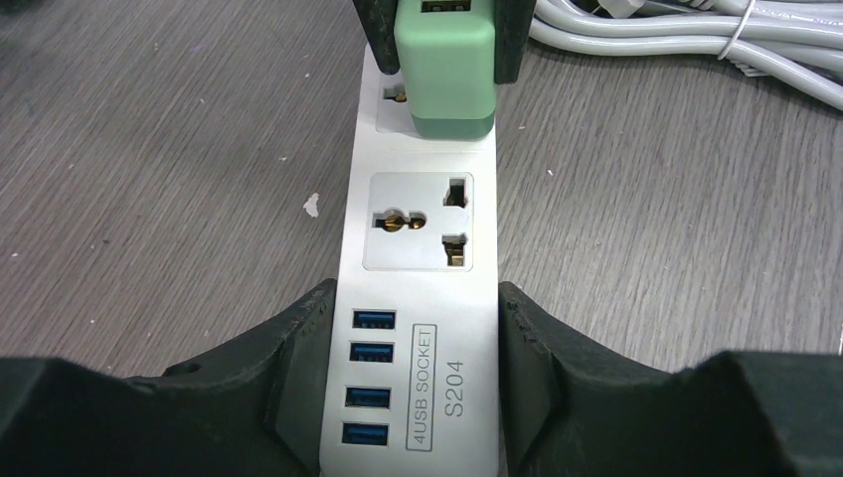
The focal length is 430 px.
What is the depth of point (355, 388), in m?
0.118
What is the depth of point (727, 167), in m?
0.164
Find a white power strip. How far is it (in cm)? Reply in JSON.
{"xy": [411, 393], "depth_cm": 11.6}
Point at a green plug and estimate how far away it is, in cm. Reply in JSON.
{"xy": [443, 27], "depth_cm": 10.3}
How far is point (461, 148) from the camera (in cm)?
13.8
